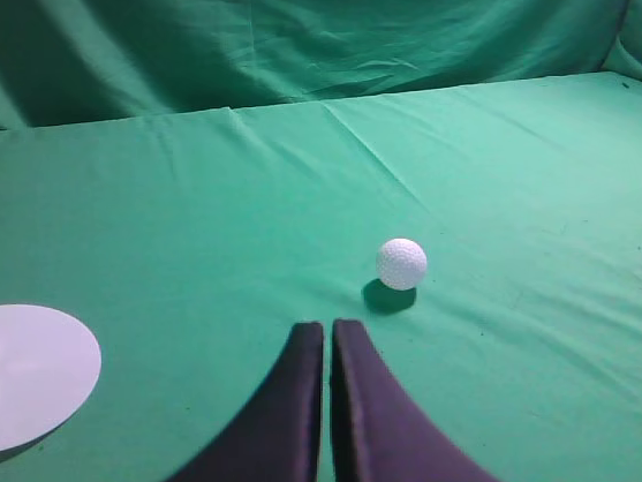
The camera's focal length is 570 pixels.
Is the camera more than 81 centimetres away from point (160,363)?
No

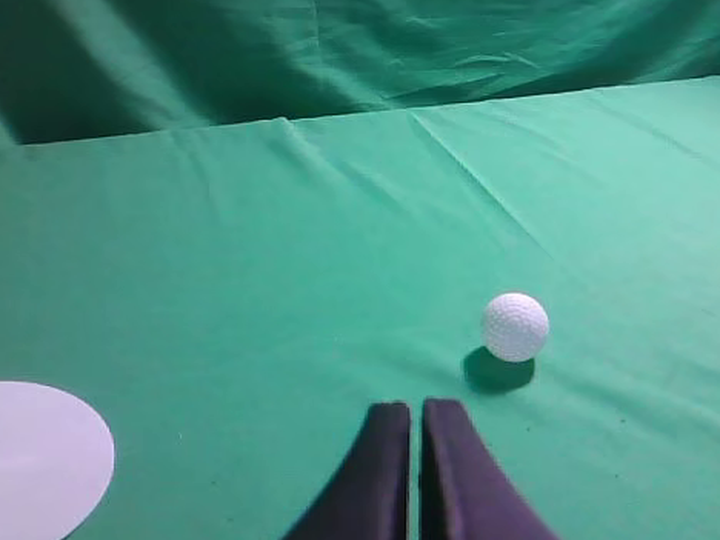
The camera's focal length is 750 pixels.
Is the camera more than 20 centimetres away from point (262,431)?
Yes

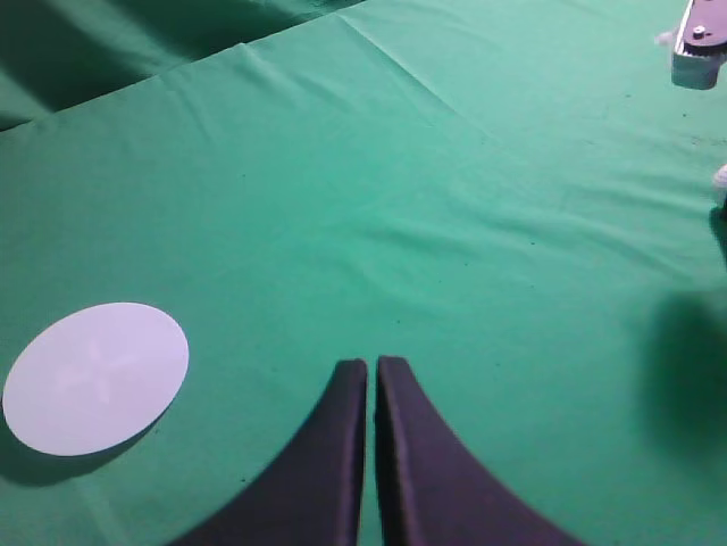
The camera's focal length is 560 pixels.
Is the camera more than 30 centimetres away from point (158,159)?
Yes

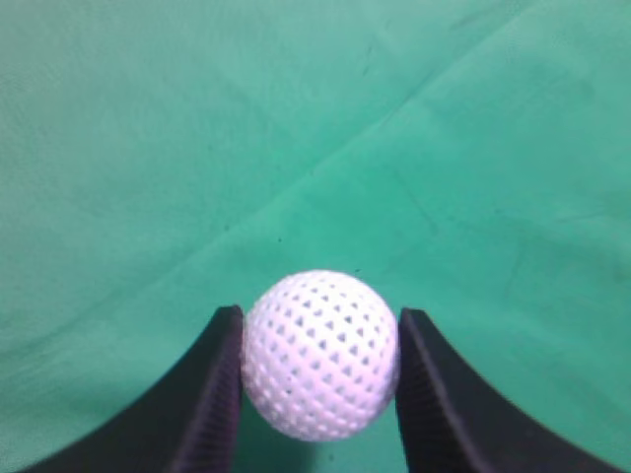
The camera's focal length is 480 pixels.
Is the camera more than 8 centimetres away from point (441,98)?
Yes

